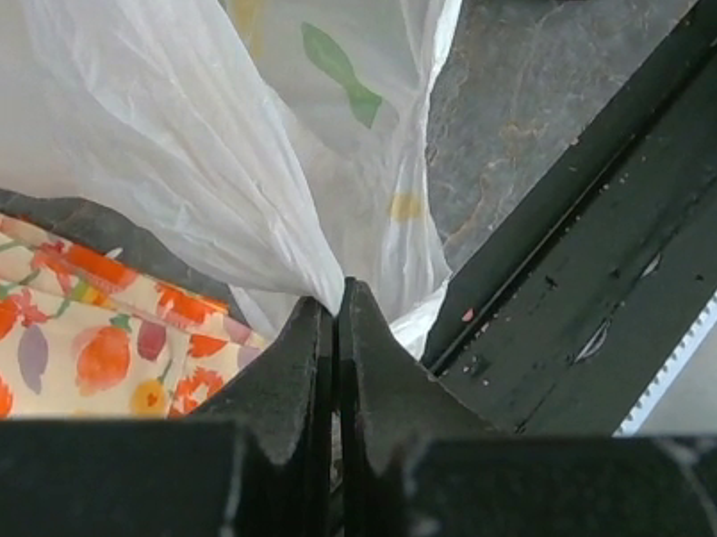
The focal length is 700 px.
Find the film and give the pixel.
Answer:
[122,49]

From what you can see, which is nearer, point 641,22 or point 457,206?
point 457,206

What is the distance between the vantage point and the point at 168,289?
0.372m

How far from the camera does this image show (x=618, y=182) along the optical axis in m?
0.481

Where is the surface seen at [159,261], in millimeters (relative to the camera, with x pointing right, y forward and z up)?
(-109, 382, 4)

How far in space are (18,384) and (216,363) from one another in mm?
93

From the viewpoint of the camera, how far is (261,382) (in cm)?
9.3

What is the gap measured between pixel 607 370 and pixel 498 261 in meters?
0.101

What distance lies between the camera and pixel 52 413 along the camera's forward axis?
337 millimetres

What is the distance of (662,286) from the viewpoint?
484mm

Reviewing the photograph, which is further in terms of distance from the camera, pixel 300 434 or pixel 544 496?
pixel 300 434

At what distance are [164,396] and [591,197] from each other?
11.98 inches

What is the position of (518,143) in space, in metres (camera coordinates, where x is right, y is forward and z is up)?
(0.105, 0.458, 0.083)

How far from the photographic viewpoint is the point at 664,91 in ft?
1.672

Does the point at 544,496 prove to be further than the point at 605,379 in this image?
No

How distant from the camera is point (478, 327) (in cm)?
44.5

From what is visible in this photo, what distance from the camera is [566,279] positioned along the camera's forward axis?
46.3 centimetres

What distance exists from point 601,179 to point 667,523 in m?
0.483
